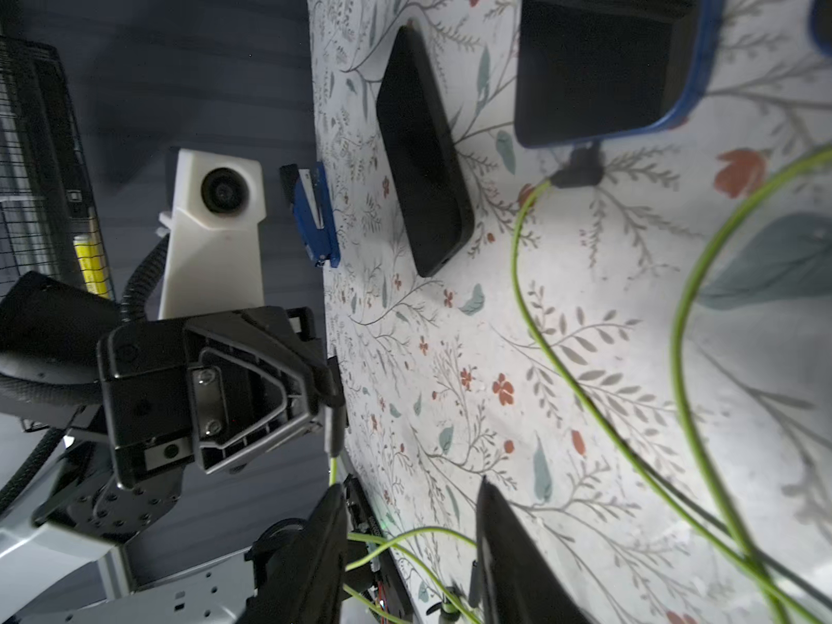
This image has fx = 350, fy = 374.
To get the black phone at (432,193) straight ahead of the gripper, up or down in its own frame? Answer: up
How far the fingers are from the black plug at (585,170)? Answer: 11.9cm
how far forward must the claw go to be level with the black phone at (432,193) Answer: 16.4cm
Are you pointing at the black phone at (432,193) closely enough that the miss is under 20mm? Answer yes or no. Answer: no
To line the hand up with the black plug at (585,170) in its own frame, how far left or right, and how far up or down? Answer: right: 6.0cm, then up: 7.2cm
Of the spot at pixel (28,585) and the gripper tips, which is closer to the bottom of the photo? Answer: the spot at pixel (28,585)
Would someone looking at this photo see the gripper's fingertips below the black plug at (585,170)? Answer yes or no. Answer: yes
